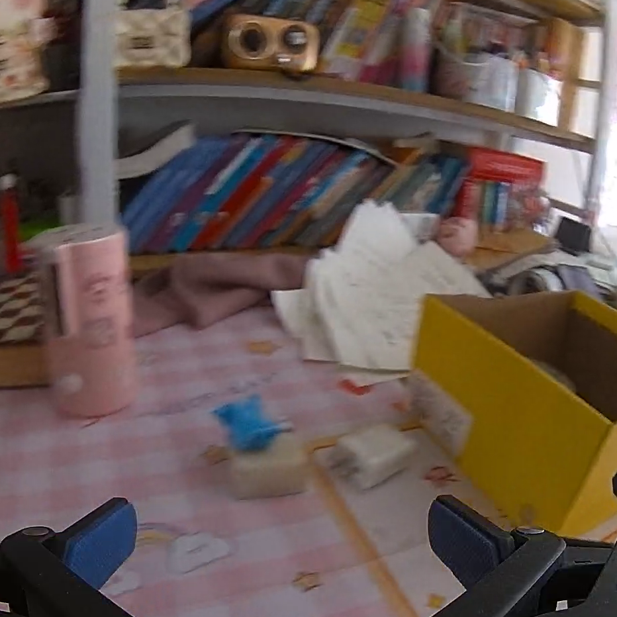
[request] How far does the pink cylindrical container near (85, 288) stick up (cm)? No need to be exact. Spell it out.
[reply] Sixteen centimetres
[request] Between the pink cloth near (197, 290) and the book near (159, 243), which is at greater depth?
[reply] The book
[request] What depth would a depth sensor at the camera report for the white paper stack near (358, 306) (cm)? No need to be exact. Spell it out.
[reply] Sixty-five centimetres
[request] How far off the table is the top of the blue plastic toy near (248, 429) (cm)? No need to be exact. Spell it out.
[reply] Five centimetres
